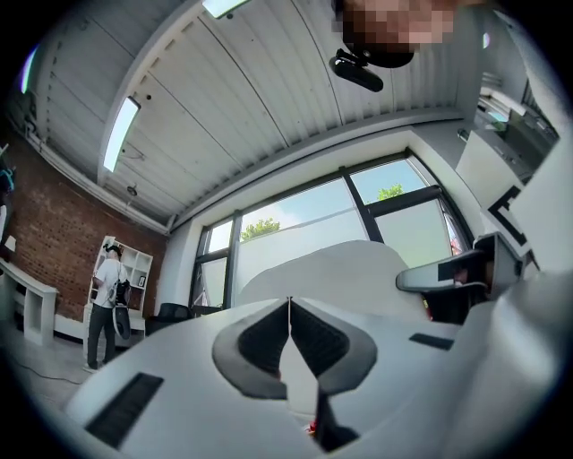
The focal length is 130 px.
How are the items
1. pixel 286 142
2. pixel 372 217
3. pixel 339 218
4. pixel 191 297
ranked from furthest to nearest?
pixel 191 297, pixel 286 142, pixel 339 218, pixel 372 217

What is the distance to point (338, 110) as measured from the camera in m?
1.16

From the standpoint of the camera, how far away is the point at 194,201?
2207mm

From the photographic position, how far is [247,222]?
6.475ft

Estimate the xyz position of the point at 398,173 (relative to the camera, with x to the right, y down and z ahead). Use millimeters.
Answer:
(1276, -646, 1227)

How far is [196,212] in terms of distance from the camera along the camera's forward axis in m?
2.18

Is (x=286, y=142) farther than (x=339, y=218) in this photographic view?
Yes

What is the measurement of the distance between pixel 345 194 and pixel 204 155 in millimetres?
1844

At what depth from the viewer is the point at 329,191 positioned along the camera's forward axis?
1.55m

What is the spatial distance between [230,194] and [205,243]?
1121 mm

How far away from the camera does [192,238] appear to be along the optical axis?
2141mm

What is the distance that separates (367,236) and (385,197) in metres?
0.51

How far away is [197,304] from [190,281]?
384 mm

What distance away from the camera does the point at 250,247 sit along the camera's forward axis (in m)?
1.73

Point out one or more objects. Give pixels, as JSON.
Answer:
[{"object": "cushion", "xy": [345, 269]}]

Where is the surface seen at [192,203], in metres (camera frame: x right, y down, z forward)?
(-1.798, -0.506, 2.237)

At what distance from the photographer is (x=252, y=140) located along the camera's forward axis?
1429 mm

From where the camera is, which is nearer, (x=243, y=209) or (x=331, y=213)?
(x=331, y=213)
